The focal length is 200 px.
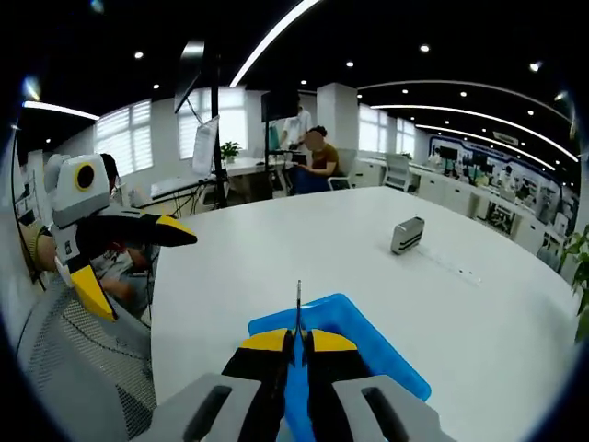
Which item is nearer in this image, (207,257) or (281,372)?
(281,372)

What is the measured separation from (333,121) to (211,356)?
386.1cm

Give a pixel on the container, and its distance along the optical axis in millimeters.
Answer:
(377,359), 167 millimeters

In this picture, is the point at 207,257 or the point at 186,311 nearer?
the point at 186,311

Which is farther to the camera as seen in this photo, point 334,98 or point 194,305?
point 334,98

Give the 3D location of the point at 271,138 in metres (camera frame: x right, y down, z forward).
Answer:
(-0.257, -0.954, 1.749)

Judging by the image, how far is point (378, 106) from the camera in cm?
402.1

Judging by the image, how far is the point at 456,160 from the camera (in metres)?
3.276

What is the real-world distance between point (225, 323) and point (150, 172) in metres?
4.233

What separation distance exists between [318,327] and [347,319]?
40 millimetres

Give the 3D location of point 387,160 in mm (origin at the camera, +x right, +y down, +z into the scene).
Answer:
(1341, -1097, 2502)

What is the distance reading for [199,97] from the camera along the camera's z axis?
9.391 ft

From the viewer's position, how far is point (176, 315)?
24.3cm

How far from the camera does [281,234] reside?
494 mm

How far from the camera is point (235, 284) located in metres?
0.320

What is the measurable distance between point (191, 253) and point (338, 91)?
3.899m

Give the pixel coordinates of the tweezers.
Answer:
(297,308)

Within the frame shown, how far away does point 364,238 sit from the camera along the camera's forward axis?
47.9 cm

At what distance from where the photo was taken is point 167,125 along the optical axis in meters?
2.818
